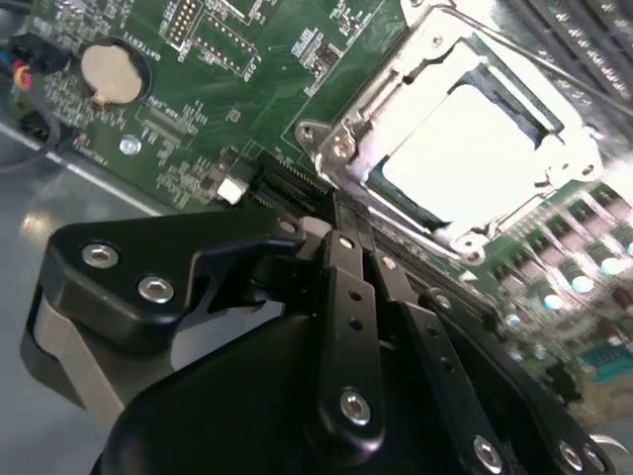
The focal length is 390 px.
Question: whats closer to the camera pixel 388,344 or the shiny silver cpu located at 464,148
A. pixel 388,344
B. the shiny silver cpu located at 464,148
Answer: A. pixel 388,344

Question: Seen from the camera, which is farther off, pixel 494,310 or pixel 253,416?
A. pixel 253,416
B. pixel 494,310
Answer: B. pixel 494,310

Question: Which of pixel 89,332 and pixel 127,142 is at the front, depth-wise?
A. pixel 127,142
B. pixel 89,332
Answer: B. pixel 89,332

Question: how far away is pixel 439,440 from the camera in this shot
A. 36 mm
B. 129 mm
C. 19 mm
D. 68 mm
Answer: D. 68 mm

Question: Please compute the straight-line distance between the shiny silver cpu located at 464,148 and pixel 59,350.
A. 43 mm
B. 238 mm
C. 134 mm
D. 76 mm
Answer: C. 134 mm

